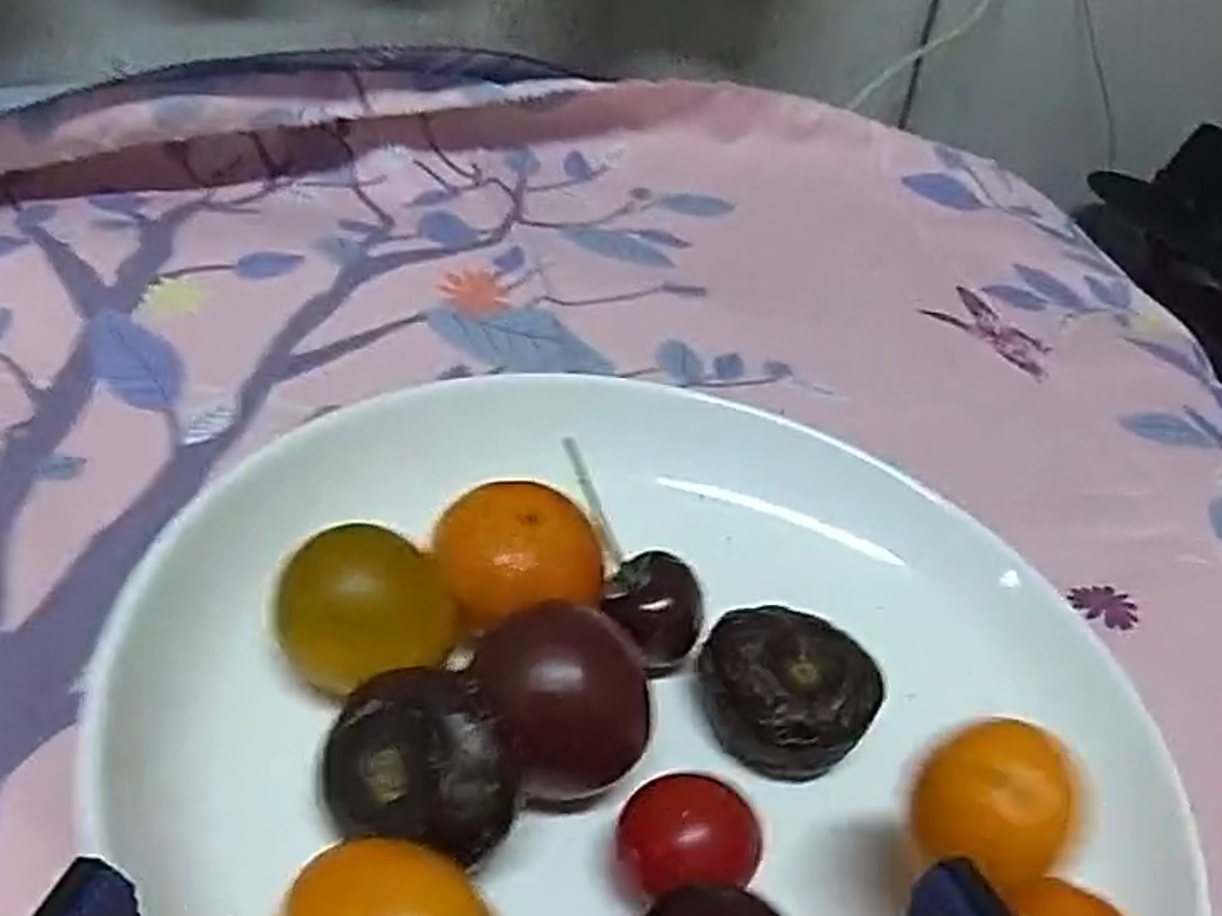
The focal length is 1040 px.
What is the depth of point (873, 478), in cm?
29.4
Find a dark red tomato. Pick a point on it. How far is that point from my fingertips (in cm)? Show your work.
Where the fingertips would meet: pixel (518, 865), depth ≈ 13.1 cm
Dark red tomato: pixel (688, 827), depth ≈ 19.5 cm
Forward = object depth - fingertip depth = 19.5 - 13.1 = 6.4 cm
Right of the fingertips ≈ 3.3 cm
Down from the fingertips ≈ 1.0 cm
Total distance = √(forward² + right² + down²) = √(6.4² + 3.3² + 1.0²) = 7.3 cm
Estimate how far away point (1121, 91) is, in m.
1.038
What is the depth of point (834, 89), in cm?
101.2
